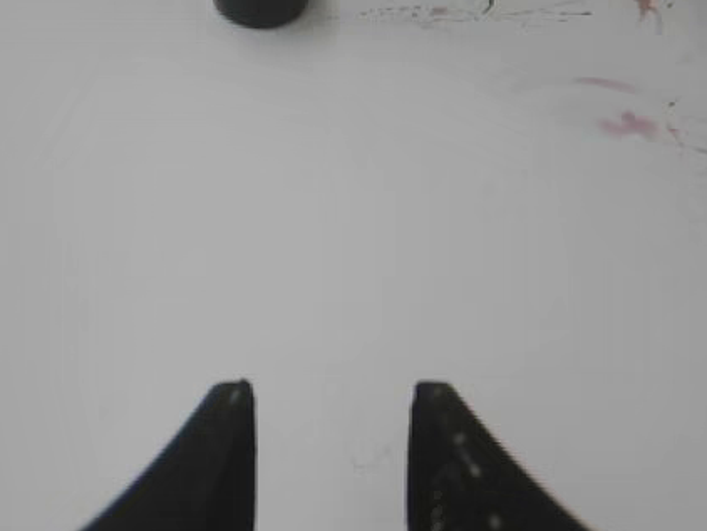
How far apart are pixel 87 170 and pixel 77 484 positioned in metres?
0.17

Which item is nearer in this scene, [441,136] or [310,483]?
[310,483]

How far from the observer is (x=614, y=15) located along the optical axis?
21.08 inches

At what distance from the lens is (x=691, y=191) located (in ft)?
1.47

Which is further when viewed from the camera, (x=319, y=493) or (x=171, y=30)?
(x=171, y=30)

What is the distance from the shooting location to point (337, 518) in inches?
12.83

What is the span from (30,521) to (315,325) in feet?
0.46

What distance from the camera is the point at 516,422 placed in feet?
1.17

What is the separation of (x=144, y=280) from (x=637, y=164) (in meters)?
0.27

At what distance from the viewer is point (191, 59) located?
18.65 inches

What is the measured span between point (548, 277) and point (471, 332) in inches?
2.08

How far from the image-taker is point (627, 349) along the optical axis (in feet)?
1.26

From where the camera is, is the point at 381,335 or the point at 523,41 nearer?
the point at 381,335

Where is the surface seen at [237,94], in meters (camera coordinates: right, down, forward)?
(-0.066, -0.097, 0.460)

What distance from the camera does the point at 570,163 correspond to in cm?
45.2

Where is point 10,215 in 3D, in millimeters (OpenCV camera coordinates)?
(-167, -24, 395)

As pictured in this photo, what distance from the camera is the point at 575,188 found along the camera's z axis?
44.1cm

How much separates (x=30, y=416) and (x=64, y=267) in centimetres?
7.5

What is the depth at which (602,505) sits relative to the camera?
33.9 cm

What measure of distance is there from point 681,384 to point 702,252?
81 millimetres

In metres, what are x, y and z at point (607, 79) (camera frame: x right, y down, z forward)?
(0.152, -0.112, 0.496)
